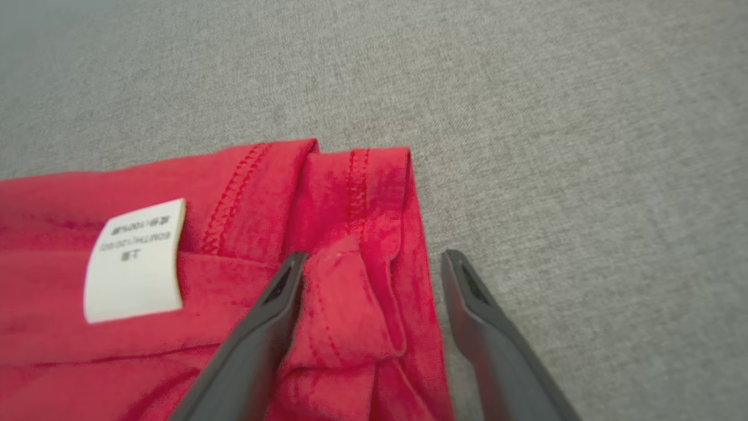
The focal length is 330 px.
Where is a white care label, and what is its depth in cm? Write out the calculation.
Pixel: (135, 260)
Endpoints: (132, 317), (136, 210)
Size in pixels = √((136 - 132)² + (317 - 210)²) = 107 px
Real size ≈ 2.9 cm
Distance = focal length · real size / size in pixels = 330 · 2.9 / 107 = 8.9 cm
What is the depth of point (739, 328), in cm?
7.5
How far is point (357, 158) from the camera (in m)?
0.101
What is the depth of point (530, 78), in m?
0.116
